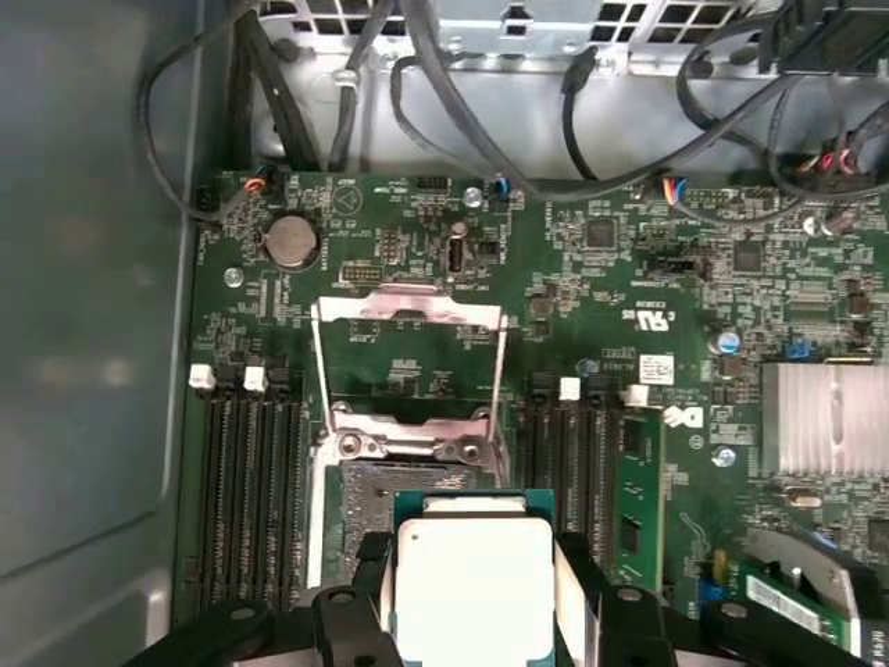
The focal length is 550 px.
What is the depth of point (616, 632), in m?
0.095
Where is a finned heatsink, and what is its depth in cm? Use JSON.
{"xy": [824, 418], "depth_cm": 20.3}
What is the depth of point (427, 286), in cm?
21.4
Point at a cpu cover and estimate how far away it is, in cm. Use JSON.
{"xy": [407, 303], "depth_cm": 21.6}
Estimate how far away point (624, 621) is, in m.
0.099
